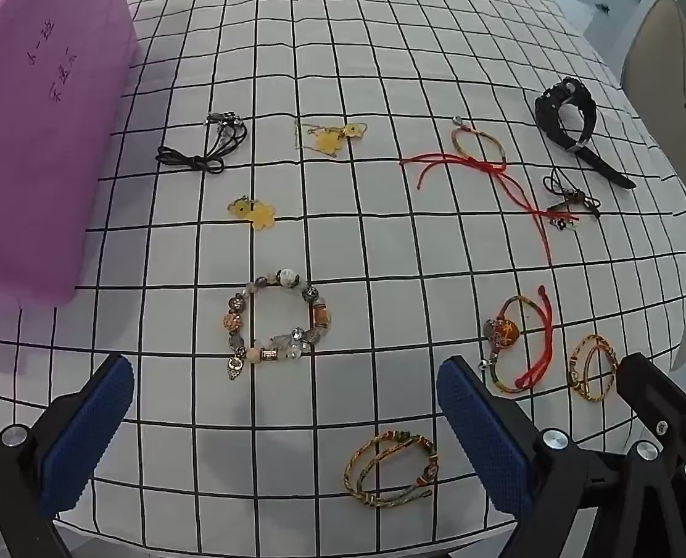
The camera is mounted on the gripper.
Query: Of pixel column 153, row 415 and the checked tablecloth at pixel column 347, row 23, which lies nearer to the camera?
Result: pixel column 153, row 415
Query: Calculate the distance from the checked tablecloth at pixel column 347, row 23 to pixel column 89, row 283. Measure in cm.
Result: 35.2
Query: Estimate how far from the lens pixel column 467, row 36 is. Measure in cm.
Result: 34.9
